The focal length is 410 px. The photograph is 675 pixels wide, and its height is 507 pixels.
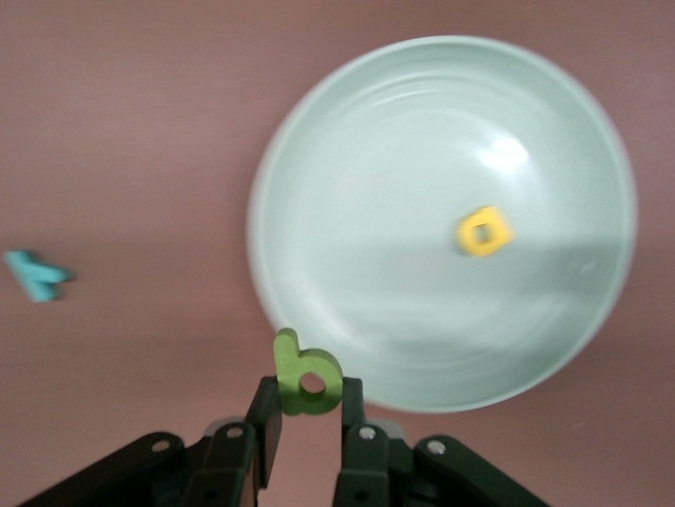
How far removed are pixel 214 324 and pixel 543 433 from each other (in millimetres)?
219

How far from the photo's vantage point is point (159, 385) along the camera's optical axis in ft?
0.862

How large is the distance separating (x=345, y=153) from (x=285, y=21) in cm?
8.0

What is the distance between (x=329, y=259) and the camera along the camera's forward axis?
236mm

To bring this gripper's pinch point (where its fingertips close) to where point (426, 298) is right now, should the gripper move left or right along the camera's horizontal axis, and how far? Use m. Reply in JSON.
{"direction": "right", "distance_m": 0.061}

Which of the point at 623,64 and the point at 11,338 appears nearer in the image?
the point at 623,64

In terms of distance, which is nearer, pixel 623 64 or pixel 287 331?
pixel 287 331

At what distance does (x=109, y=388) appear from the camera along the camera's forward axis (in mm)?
265

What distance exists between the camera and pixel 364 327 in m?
0.242

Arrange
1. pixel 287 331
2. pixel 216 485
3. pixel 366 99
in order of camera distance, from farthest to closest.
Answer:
pixel 366 99 → pixel 287 331 → pixel 216 485

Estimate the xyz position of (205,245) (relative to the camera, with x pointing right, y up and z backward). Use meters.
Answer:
(-0.082, 0.006, -0.246)

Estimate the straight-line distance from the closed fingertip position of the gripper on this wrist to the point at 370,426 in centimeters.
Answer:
4.9

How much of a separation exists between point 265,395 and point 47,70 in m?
0.230

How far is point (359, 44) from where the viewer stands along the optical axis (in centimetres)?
22.4

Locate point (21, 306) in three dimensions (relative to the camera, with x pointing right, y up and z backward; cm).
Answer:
(-20.3, -3.3, -25.8)

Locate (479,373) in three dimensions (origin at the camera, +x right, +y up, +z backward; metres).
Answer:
(0.081, -0.069, -0.237)

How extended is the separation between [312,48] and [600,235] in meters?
0.187

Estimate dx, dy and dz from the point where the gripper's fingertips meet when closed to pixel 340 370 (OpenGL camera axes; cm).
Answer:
(1.1, 1.6, 1.0)

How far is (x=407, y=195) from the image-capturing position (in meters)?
0.229

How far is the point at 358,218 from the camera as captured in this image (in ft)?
0.762

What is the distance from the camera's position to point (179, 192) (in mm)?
242

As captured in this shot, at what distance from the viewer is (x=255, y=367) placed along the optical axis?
25.8cm

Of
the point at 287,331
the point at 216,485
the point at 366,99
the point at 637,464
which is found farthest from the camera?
the point at 637,464

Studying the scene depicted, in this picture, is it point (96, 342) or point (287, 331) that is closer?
point (287, 331)

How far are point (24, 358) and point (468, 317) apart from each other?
28.4 centimetres

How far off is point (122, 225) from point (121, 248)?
14 mm

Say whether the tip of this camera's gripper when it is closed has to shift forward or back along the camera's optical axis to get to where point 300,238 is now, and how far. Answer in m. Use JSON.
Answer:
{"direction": "forward", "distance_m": 0.067}
